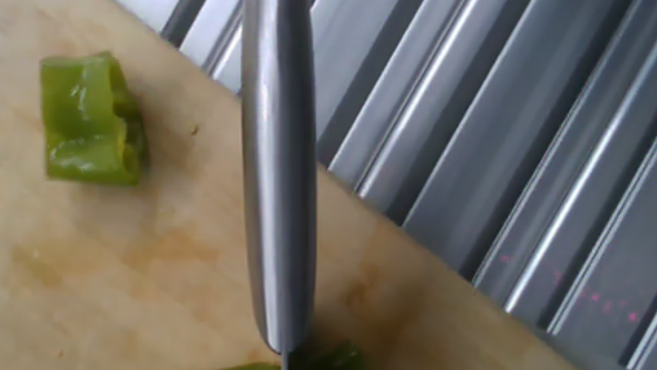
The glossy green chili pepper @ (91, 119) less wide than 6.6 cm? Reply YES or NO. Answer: YES
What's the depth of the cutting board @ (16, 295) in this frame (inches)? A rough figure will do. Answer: Roughly 11 in
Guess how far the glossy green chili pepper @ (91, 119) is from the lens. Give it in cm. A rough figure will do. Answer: Roughly 25 cm
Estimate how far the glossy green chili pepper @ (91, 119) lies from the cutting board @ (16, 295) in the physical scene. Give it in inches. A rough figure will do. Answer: Roughly 3 in
